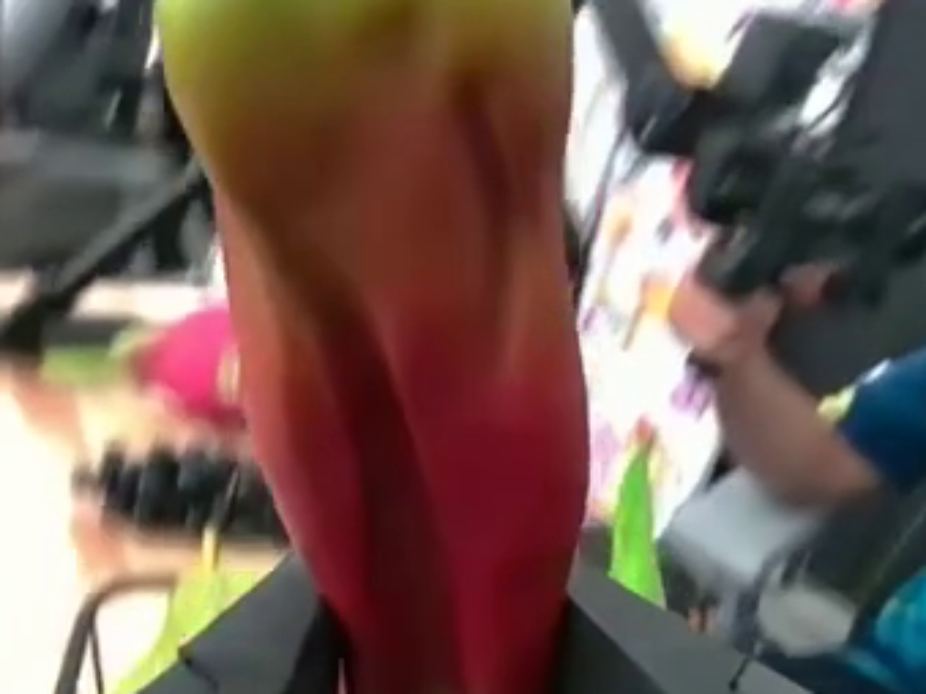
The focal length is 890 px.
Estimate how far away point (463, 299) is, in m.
0.073
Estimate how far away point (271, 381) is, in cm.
7.8
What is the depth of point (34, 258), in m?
0.684
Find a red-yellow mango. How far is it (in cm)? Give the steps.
Position in the image: (402, 403)
Opposite edges: (251, 432), (586, 418)
Apparent size = √((586 - 251)² + (432 - 418)²) = 335 px
Actual size ≈ 3.1 cm
Distance = focal length · actual size / apparent size = 890 · 3.1 / 335 = 8.2 cm
